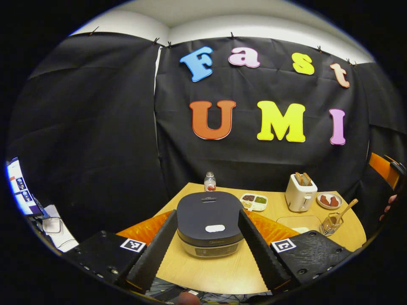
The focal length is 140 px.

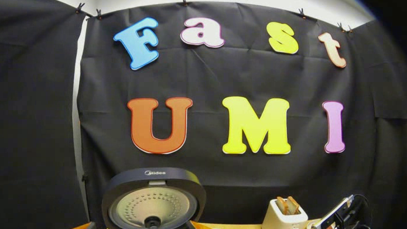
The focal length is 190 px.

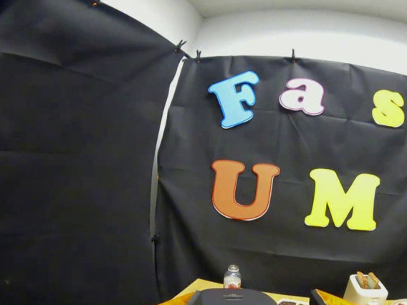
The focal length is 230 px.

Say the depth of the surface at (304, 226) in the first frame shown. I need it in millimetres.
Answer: 381 mm.
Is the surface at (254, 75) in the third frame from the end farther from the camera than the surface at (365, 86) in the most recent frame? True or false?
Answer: False.
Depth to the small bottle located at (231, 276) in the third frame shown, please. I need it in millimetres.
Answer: 714 mm.
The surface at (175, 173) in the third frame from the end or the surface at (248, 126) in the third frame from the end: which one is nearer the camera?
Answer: The surface at (248, 126) in the third frame from the end.
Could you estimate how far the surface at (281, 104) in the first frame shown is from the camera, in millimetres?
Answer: 726 mm.
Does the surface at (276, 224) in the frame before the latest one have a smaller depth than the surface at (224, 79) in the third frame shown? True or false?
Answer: True.
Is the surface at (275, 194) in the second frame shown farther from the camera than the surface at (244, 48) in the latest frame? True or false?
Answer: False.
